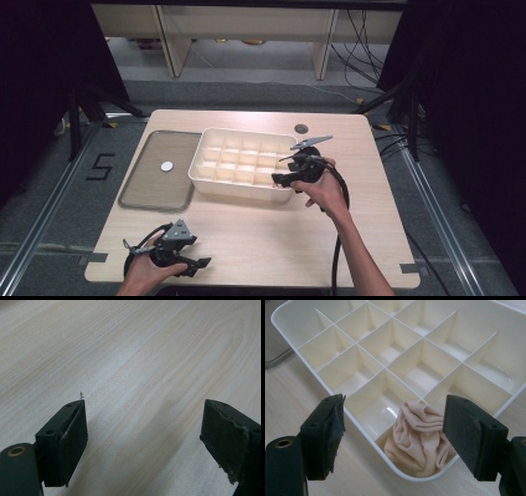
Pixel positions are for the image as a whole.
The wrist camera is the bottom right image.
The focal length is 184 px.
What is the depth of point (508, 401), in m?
0.145
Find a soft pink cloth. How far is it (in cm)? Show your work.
Position in the image: (419, 439)
Edge pixels: (405, 465), (438, 412)
Size in the image = sqrt((438 - 405)^2 + (465 - 412)^2) = 62 px
Real size ≈ 5.8 cm
Distance from the camera = focal length * real size / size in the image = 184 * 5.8 / 62 = 17.2 cm
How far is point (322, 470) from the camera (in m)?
0.070
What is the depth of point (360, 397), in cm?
22.2
